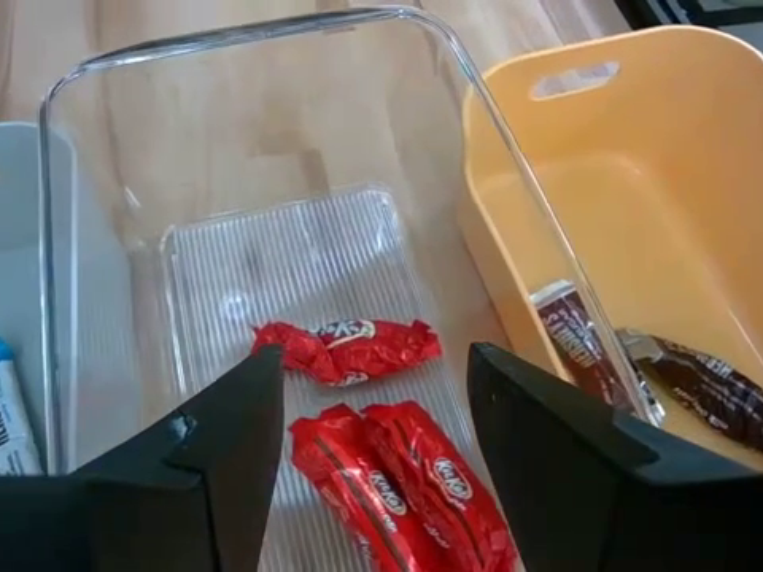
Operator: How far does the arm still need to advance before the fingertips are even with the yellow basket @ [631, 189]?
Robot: 19.1 cm
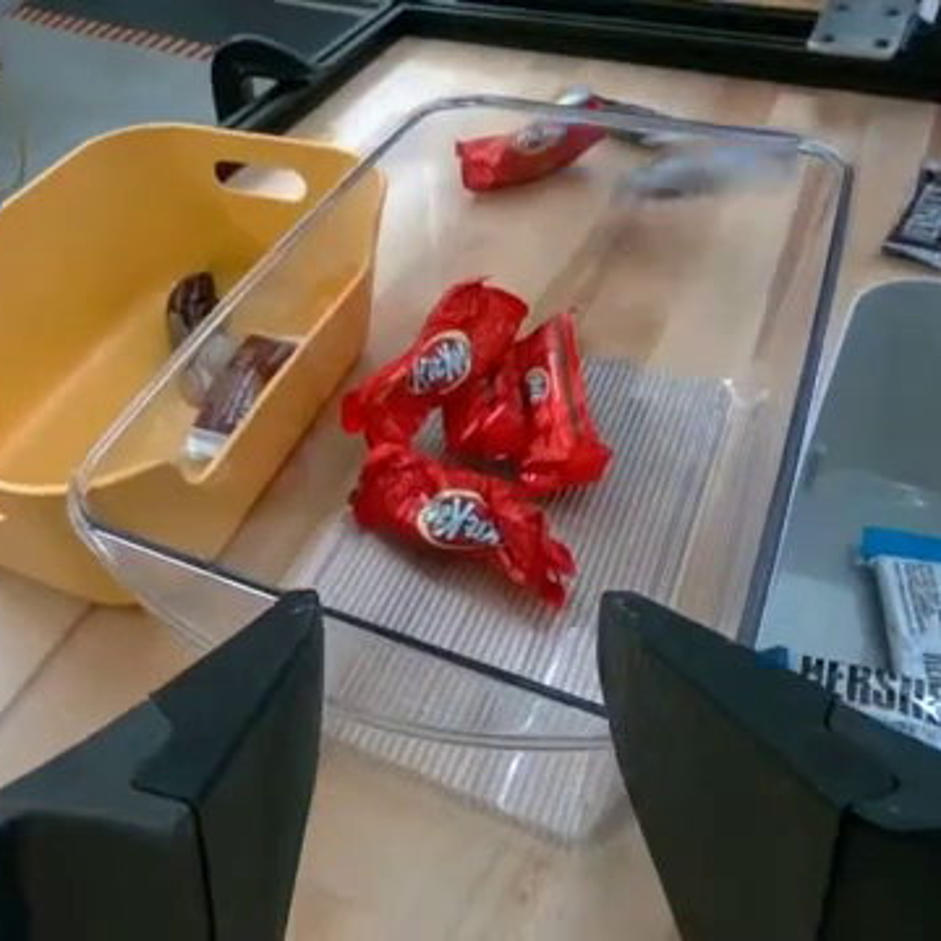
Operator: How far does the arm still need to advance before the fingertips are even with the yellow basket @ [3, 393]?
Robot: 24.4 cm
